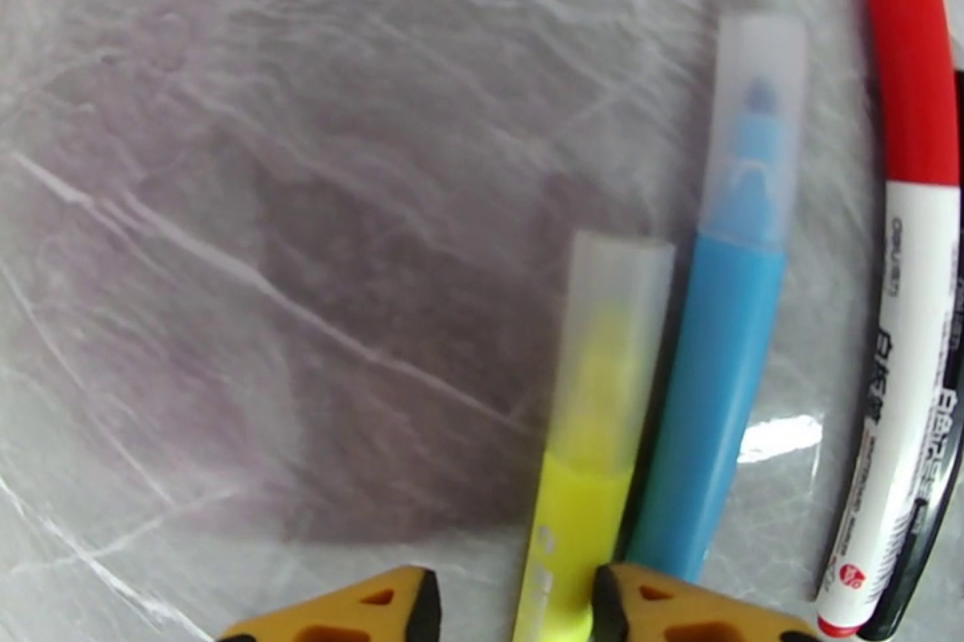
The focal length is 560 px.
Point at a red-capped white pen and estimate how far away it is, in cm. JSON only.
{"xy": [912, 291], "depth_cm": 7.9}
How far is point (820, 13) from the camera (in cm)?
7.7
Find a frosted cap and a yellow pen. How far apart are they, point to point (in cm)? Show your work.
Frosted cap: at (614, 319), depth ≈ 8.0 cm
Yellow pen: at (568, 532), depth ≈ 8.7 cm
Offset across the image ≈ 3.6 cm
Depth offset = 8.7 - 8.0 = 0.7 cm
Straight-line distance = √(offset across the image² + depth offset²) = √(3.6² + 0.7²) = 3.7 cm
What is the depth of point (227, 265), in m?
0.086
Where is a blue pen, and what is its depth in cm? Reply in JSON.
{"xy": [708, 425], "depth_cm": 8.4}
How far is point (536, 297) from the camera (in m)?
0.090
